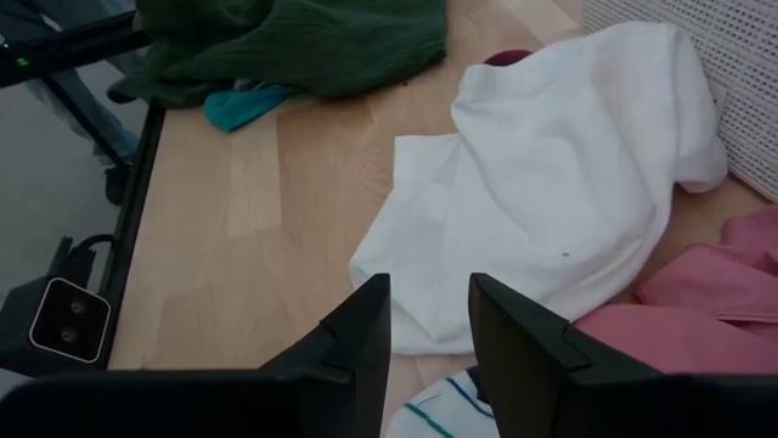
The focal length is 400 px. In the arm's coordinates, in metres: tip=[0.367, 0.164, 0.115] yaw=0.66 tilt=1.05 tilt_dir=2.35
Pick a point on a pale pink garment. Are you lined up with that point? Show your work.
Pale pink garment: at (700, 329)
Going straight down, the gripper lands at: (455, 389)
Error right in the image ≈ 0.110 m
Error up in the image ≈ 0.017 m
Image right, in the arm's axes = (cos(yaw), sin(yaw)) = (cos(0.66), sin(0.66)) = (0.790, 0.613)
Image up, in the arm's axes = (-sin(yaw), cos(yaw)) = (-0.613, 0.790)
Move = error right · image right + error up · image up = 0.110 · (0.790, 0.613) + 0.017 · (-0.613, 0.790) = (0.076, 0.081) m
New position = tip + move = (0.367, 0.164) + (0.076, 0.081) = (0.443, 0.245) m
Distance to move = √(0.076² + 0.081²) = 0.111 m
Lined up (within 0.02 m)? 0.111 ≥ 0.02, so no
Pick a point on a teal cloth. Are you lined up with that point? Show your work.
Teal cloth: at (234, 107)
Going straight down, the gripper lands at: (455, 389)
Error right in the image ≈ -0.183 m
Error up in the image ≈ 0.263 m
Image right, in the arm's axes = (cos(yaw), sin(yaw)) = (cos(0.66), sin(0.66)) = (0.790, 0.613)
Image up, in the arm's axes = (-sin(yaw), cos(yaw)) = (-0.613, 0.790)
Move = error right · image right + error up · image up = -0.183 · (0.790, 0.613) + 0.263 · (-0.613, 0.790) = (-0.306, 0.096) m
New position = tip + move = (0.367, 0.164) + (-0.306, 0.096) = (0.061, 0.260) m
Distance to move = √((-0.306)² + 0.096²) = 0.321 m
Lined up (within 0.02 m)? 0.321 ≥ 0.02, so no
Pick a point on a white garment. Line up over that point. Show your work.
White garment: at (528, 201)
Going straight down, the gripper lands at: (455, 389)
Error right in the image ≈ 0.050 m
Error up in the image ≈ 0.093 m
Image right, in the arm's axes = (cos(yaw), sin(yaw)) = (cos(0.66), sin(0.66)) = (0.790, 0.613)
Image up, in the arm's axes = (-sin(yaw), cos(yaw)) = (-0.613, 0.790)
Move = error right · image right + error up · image up = 0.050 · (0.790, 0.613) + 0.093 · (-0.613, 0.790) = (-0.018, 0.104) m
New position = tip + move = (0.367, 0.164) + (-0.018, 0.104) = (0.349, 0.268) m
Distance to move = √((-0.018)² + 0.104²) = 0.106 m
Lined up to begin with (within 0.02 m)? 0.106 ≥ 0.02, so no
